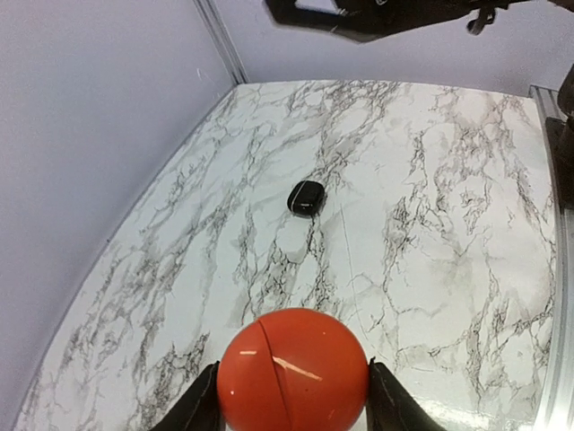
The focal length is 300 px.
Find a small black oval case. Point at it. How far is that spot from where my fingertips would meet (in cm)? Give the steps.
Where the fingertips would meet: pixel (295, 379), depth ≈ 9.3 cm
Small black oval case: pixel (306, 199), depth ≈ 40.5 cm
Ahead = object depth − fingertip depth = 40.5 − 9.3 = 31.2 cm
Right of the fingertips ≈ 1.7 cm
Down from the fingertips ≈ -8.3 cm
Straight-line distance = √(ahead² + right² + down²) = √(31.2² + 1.7² + (-8.3)²) = 32.3 cm
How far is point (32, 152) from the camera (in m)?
0.381
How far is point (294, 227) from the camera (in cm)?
40.8
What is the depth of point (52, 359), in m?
0.397
